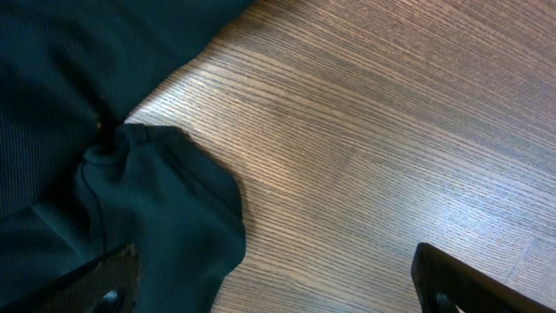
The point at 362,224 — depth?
0.188 metres.

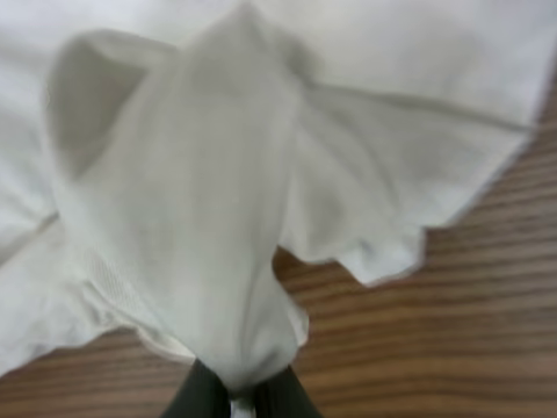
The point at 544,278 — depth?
0.165 metres.

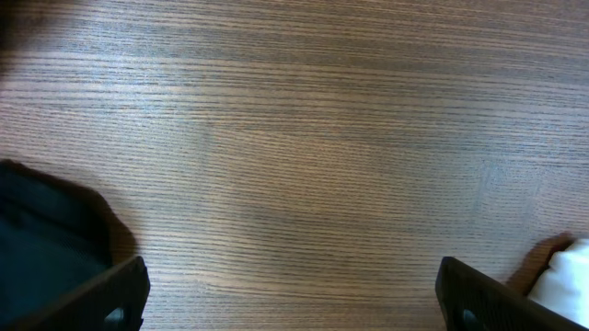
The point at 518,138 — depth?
0.175 metres.

